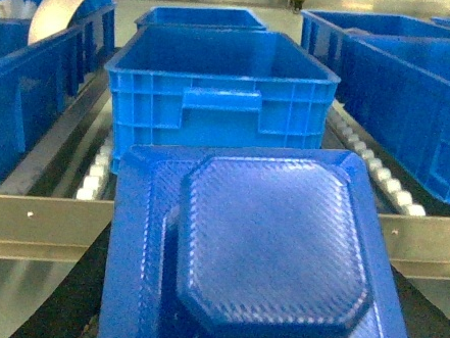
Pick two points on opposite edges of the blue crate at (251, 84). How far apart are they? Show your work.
Real size ≈ 30.6 cm
Edge pixels: (114, 101), (334, 74)
Apparent size = √((334 - 114)² + (101 - 74)²) = 222 px
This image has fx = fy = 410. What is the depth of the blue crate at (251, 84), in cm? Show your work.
Distance from the camera = focal length × real size / apparent size = 410 × 30.6 / 222 = 56.5 cm
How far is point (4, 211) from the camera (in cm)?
51.9
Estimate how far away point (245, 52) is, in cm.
94.1
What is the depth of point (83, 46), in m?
0.965
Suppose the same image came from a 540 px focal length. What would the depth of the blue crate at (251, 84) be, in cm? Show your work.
Distance from the camera = focal length × real size / apparent size = 540 × 30.6 / 222 = 74.4 cm
